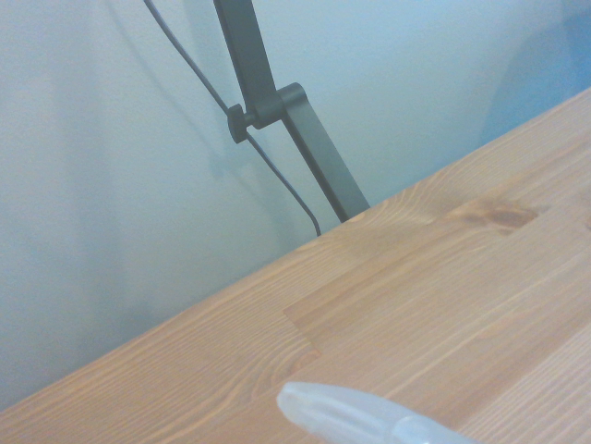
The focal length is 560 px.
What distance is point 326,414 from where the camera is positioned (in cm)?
31.2

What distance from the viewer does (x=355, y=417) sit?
0.307 m

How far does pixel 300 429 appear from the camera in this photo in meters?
0.308

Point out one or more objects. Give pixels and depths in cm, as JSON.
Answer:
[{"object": "sanitizer", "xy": [350, 416], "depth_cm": 30.8}]

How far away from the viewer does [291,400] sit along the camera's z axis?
32.3 cm
